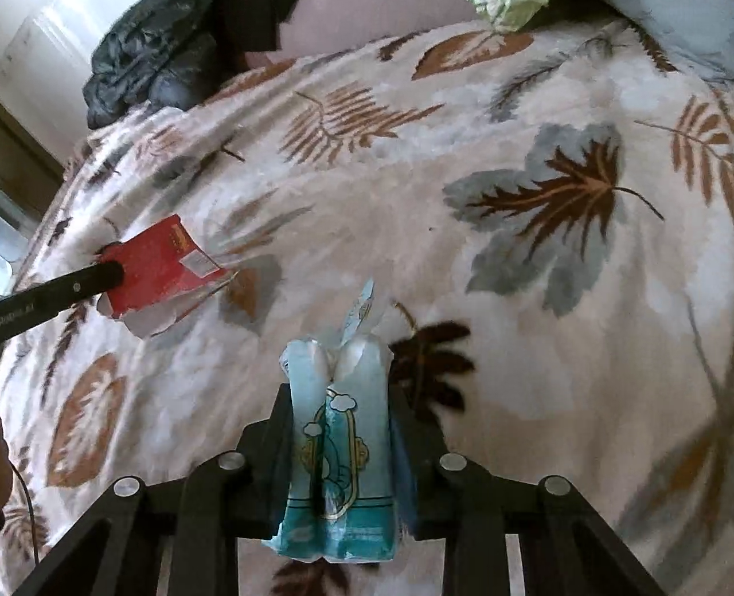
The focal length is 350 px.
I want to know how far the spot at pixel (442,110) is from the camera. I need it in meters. 0.267 meters.
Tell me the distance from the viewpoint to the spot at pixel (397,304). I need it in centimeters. 18.4 centimeters.
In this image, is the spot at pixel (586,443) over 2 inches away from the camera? Yes.
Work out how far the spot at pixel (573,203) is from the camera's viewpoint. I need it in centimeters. 17.8 centimeters.
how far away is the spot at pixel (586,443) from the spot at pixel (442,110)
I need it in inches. 10.5 inches.
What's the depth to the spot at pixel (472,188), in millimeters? 211 millimeters.
